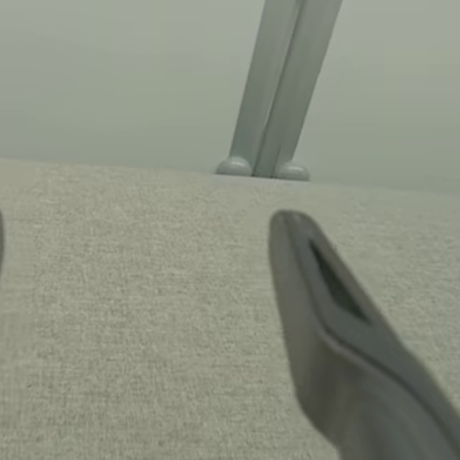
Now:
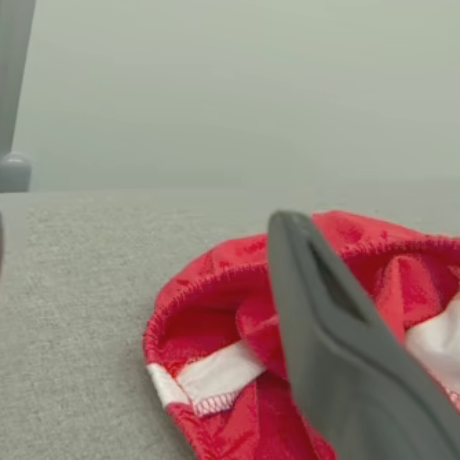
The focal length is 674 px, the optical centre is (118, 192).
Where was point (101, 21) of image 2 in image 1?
[397, 38]
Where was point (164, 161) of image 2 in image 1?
[444, 185]
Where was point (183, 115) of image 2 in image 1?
out of view
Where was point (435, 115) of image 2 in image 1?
out of view
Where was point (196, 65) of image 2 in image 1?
out of view
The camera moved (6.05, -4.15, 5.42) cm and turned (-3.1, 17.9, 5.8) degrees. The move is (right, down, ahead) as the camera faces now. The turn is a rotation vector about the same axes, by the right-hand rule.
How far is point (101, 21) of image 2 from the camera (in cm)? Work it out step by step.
In image 1: (397, 38)
Lens distortion: small
Without the rotation = (397, 38) rotated by (3.1, -17.9, -5.8) degrees = (157, -4)
Disparity in x = 157 − 101 = 56 px
Pixels from centre = 157 − 118 = 39 px
Depth = (focal length × move right − pixels from centre × move ahead) ÷ disparity = (674 × 6.05 − 39 × 5.42) ÷ 56 = (4077.7 − 211.38) ÷ 56 = 3866.32 ÷ 56 = 69.0 cm
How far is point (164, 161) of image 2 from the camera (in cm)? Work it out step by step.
In image 1: (444, 185)
Lens distortion: small
Without the rotation = (444, 185) rotated by (3.1, -17.9, -5.8) degrees = (209, 131)
Disparity in x = 209 − 164 = 45 px
Pixels from centre = 209 − 118 = 91 px
Depth = (focal length × move right − pixels from centre × move ahead) ÷ disparity = (674 × 6.05 − 91 × 5.42) ÷ 45 = (4077.7 − 493.22) ÷ 45 = 3584.48 ÷ 45 = 79.7 cm
